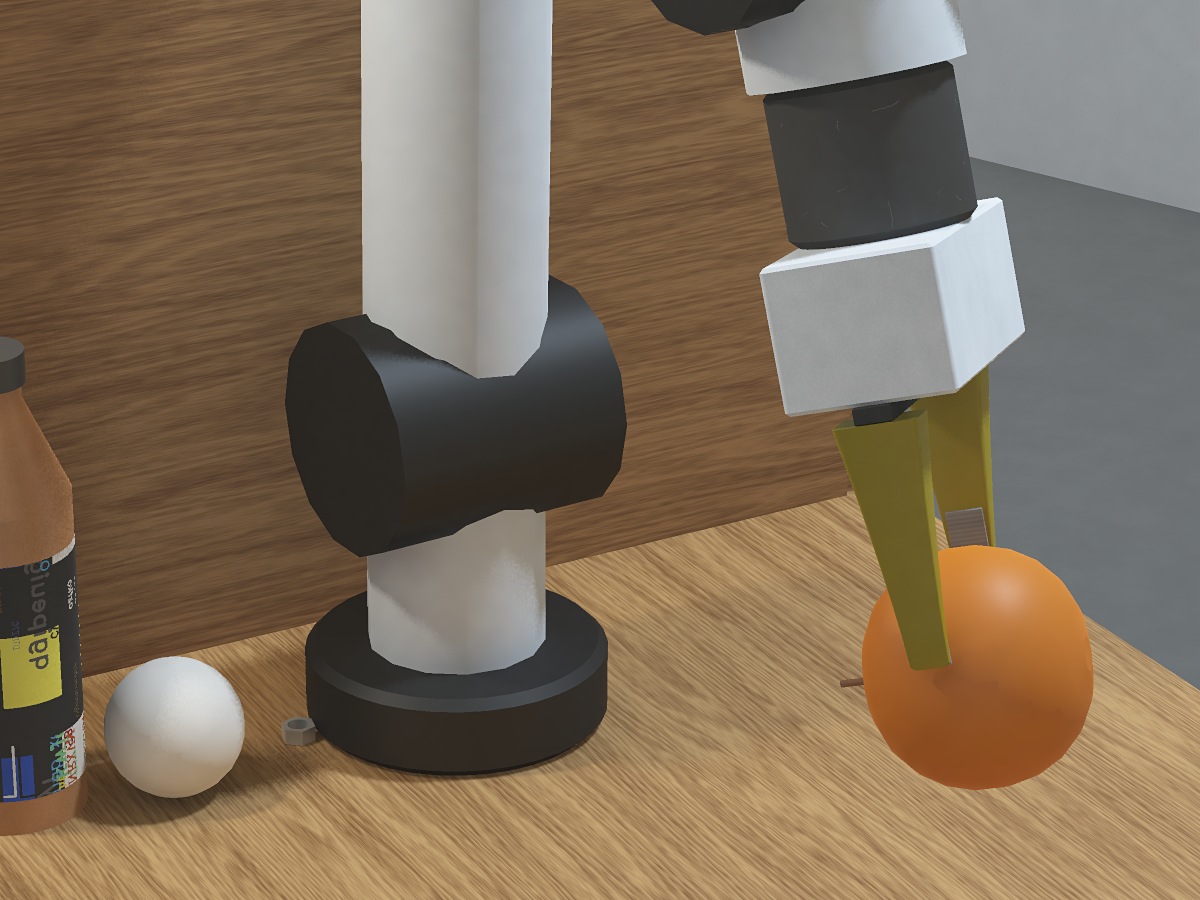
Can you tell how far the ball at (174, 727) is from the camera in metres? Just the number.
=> 1.49
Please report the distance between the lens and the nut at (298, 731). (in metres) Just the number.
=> 1.56
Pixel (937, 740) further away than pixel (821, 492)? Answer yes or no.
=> No
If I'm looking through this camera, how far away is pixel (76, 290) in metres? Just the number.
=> 1.56
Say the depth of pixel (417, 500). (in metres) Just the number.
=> 1.49
